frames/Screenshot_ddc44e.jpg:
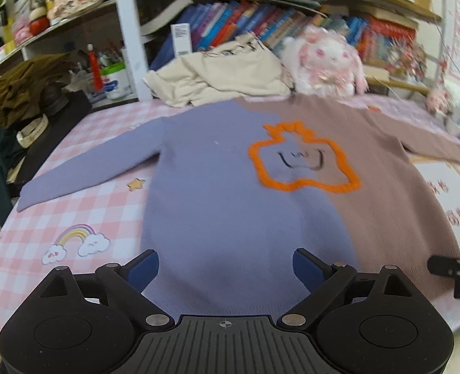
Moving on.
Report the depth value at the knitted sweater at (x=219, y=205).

251 mm.

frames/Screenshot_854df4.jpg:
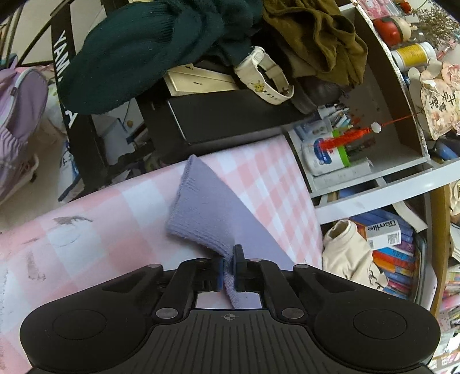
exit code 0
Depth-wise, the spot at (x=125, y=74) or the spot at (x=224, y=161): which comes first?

The spot at (x=125, y=74).

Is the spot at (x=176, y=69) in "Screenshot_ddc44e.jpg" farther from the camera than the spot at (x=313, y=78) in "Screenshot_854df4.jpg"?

Yes.

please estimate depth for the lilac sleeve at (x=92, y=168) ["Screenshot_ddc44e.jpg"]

332 mm.

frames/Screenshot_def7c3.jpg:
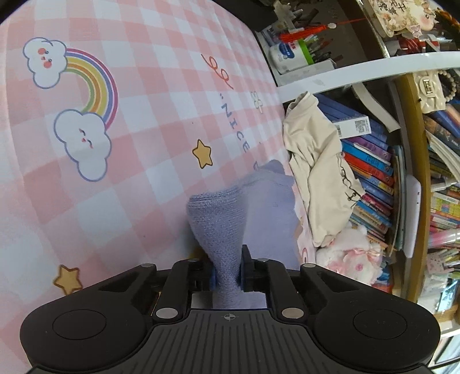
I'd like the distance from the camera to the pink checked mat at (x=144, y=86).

133 mm.

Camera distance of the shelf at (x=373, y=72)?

315 mm.

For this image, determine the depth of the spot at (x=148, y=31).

136 mm.

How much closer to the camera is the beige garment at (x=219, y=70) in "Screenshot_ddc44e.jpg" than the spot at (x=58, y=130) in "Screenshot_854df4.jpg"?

107 mm.

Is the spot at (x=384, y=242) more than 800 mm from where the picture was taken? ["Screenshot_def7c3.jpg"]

No.

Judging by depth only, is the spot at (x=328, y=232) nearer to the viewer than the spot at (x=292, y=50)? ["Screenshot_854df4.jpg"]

No.

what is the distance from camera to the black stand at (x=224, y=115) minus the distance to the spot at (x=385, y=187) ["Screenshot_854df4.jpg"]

-146 mm.

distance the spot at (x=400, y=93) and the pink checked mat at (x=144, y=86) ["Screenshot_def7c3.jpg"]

588 mm.

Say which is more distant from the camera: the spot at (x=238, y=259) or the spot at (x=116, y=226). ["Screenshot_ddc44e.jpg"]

The spot at (x=116, y=226).

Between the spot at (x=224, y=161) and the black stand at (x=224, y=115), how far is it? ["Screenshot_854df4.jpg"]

46 mm.

